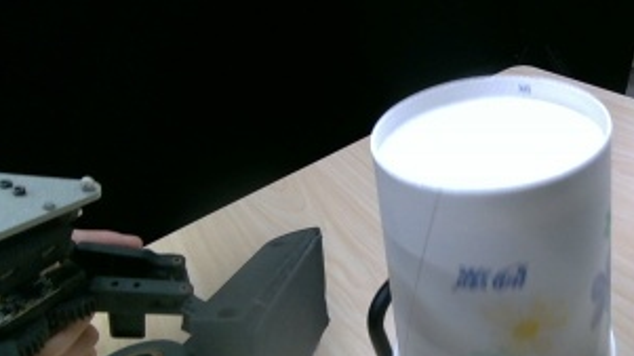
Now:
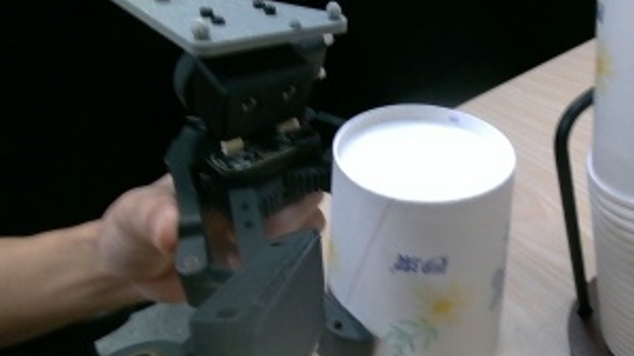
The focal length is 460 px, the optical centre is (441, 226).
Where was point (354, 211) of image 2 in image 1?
moved
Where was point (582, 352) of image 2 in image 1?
out of view
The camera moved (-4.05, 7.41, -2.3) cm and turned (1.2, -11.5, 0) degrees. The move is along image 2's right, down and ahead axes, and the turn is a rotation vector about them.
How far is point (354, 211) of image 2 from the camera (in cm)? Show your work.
Same point in image 1: it moved, so can't triangulate
Depth ≈ 12.5 cm
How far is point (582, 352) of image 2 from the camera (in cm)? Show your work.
Same point in image 1: out of view, so can't triangulate
Depth ≈ 23.0 cm
